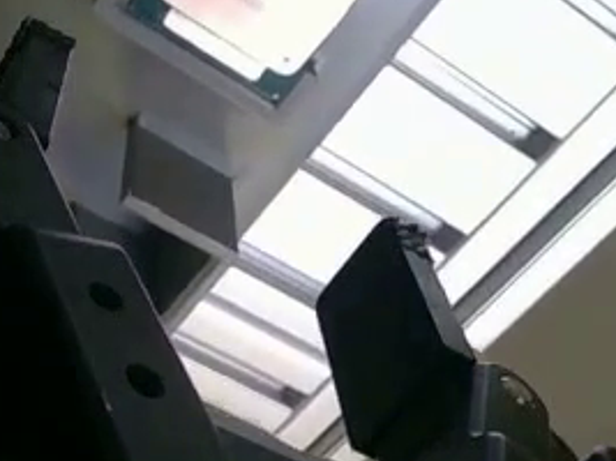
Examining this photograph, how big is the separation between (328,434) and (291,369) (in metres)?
0.037

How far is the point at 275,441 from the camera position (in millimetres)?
94

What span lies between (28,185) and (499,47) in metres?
0.185

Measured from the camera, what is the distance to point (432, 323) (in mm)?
135

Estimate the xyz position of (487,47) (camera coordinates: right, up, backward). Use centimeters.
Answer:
(4.8, 5.0, -25.4)

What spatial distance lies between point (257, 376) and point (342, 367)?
16.9cm

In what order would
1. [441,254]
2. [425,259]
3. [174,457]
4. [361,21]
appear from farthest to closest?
[441,254]
[361,21]
[425,259]
[174,457]

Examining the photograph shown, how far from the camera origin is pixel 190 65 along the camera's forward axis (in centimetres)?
22.5

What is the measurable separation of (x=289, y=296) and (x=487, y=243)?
0.064 metres

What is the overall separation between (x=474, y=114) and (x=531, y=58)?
2.2 cm

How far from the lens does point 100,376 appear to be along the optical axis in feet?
0.241

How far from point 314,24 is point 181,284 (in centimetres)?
7.4

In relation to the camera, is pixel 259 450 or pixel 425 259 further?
pixel 425 259

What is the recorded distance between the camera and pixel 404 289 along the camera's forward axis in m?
0.144

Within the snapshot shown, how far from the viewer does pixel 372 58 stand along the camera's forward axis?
9.57 inches

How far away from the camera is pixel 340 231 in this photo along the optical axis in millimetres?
283

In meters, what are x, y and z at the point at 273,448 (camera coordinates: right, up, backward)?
(-0.004, -0.022, -0.092)

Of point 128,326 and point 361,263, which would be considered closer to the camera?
point 128,326

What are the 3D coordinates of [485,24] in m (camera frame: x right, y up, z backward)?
(0.047, 0.056, -0.251)

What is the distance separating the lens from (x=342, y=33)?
0.236 meters

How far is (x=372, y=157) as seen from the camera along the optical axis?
26.9 cm

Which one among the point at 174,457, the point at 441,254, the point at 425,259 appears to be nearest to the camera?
the point at 174,457
